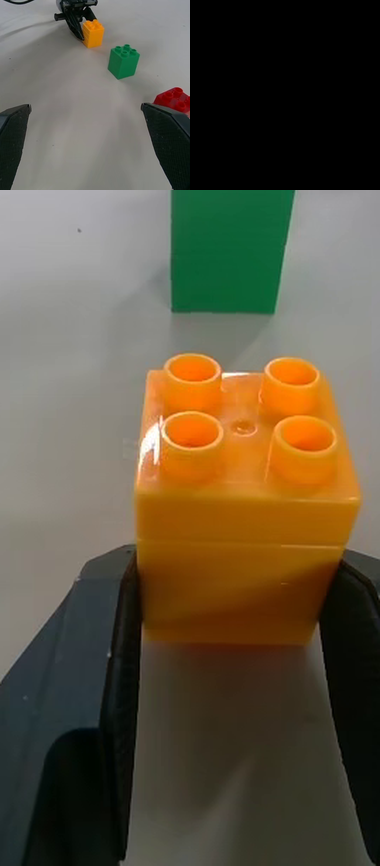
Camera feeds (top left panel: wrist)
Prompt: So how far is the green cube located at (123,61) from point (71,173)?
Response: 15.9 centimetres

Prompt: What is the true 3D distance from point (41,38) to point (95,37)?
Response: 11.6 centimetres

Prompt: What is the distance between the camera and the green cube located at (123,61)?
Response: 23.1 centimetres

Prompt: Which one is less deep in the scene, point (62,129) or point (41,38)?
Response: Point (62,129)

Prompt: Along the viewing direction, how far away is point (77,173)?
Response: 14.3 centimetres

